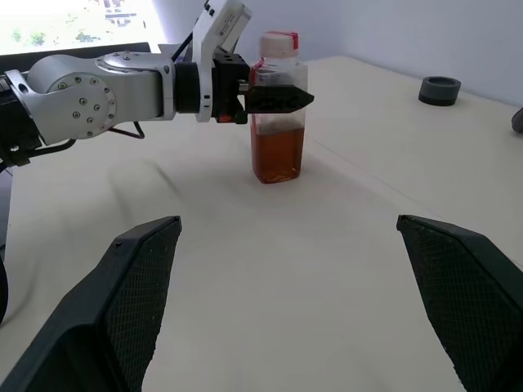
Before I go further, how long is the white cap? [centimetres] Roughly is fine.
4cm

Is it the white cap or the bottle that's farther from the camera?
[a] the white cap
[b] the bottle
[b]

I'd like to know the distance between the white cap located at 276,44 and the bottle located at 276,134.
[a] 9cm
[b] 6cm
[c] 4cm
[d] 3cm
[a]

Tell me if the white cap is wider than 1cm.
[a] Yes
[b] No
[a]

